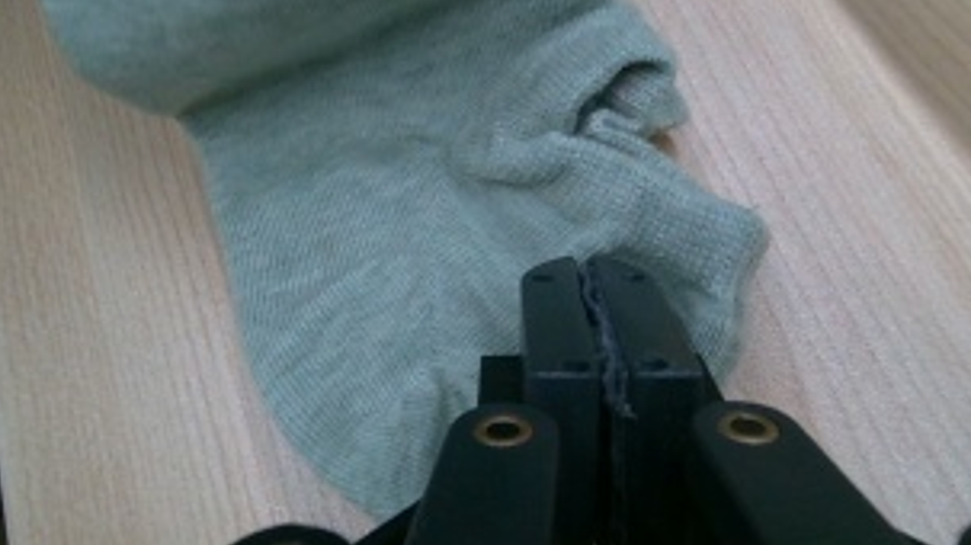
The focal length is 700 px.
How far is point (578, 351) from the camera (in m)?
0.071
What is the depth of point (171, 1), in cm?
10.6
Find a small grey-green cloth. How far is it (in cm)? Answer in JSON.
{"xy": [392, 52], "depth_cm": 11.5}
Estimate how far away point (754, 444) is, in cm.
6.0
